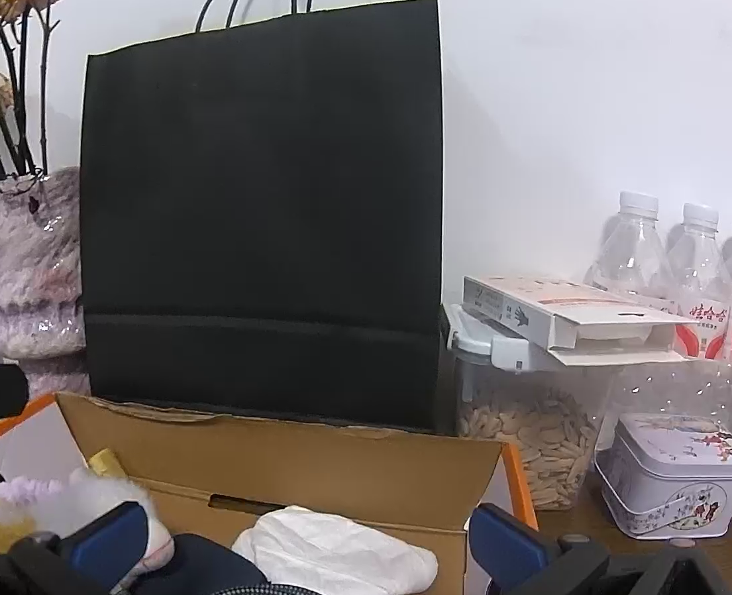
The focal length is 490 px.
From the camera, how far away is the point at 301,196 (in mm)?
286

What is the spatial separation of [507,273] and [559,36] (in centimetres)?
21.0

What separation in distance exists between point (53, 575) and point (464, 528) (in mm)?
270

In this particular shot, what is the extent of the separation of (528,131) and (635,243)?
0.120m

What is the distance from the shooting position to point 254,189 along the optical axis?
0.291m

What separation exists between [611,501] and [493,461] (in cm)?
12.1

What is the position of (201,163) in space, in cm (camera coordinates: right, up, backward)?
(-10.1, 8.8, -29.3)

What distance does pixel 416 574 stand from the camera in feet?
0.769

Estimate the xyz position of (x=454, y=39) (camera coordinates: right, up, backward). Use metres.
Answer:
(0.075, 0.213, -0.360)

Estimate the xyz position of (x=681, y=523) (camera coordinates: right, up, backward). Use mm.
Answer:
(226, -141, -264)

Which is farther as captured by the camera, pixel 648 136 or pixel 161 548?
pixel 648 136

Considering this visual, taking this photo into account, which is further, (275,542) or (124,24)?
(124,24)

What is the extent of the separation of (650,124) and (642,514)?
30.4 centimetres

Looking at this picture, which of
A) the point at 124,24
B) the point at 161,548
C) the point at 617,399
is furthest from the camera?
the point at 124,24

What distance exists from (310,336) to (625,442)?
0.759 ft

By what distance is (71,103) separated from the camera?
406mm

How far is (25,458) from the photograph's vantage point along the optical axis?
26.8 cm

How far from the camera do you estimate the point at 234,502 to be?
30.6 centimetres

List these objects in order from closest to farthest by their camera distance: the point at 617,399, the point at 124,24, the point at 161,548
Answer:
the point at 161,548 < the point at 617,399 < the point at 124,24

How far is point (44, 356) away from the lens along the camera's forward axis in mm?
319

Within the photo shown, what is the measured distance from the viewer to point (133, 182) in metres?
0.301

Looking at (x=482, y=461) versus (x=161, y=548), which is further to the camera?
(x=482, y=461)

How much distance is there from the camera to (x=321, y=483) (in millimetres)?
289
